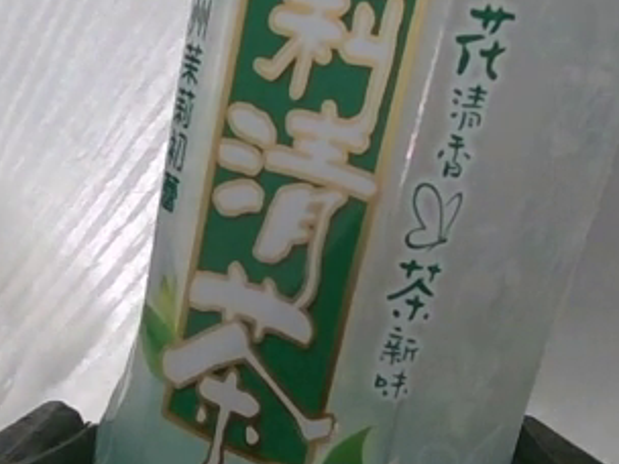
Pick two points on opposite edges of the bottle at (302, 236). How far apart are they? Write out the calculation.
True span ≈ 4.9 cm
Opposite edges: (163, 190), (553, 319)
Span in pixels = √((553 - 163)² + (319 - 190)²) = 411 px
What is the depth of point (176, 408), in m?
0.10
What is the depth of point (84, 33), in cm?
17.2
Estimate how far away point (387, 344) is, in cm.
9.8
